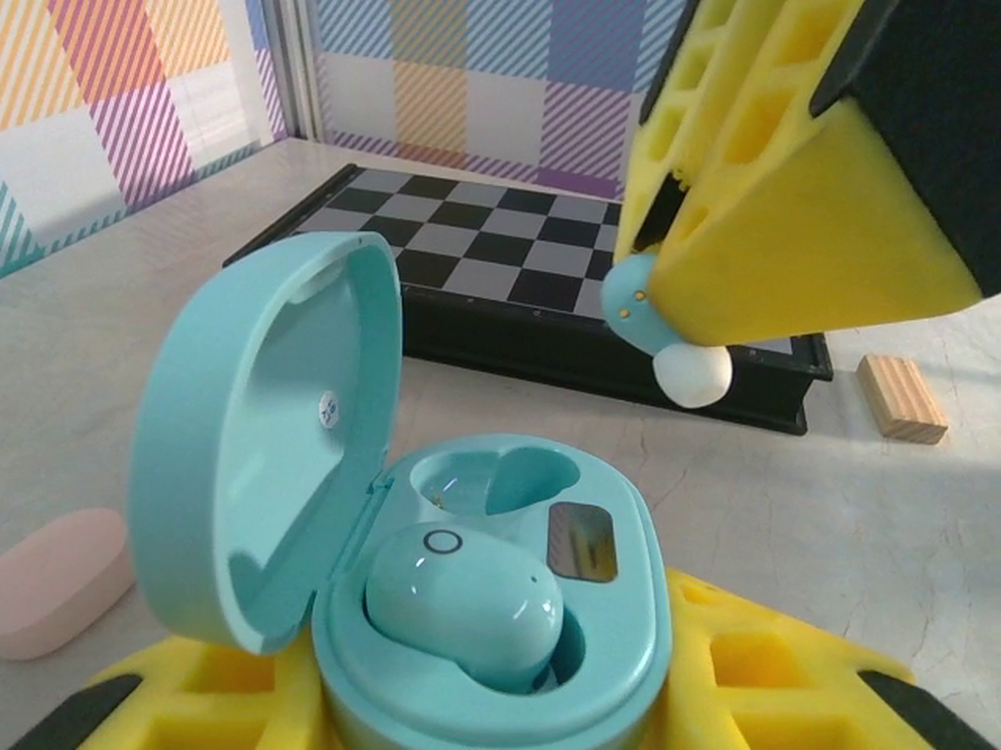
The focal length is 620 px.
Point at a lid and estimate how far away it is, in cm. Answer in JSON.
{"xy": [269, 405], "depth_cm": 7.5}
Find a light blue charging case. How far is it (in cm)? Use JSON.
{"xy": [266, 500], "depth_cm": 7.2}
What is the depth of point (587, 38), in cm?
58.2
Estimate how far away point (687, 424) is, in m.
0.343
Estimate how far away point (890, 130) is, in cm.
6.8
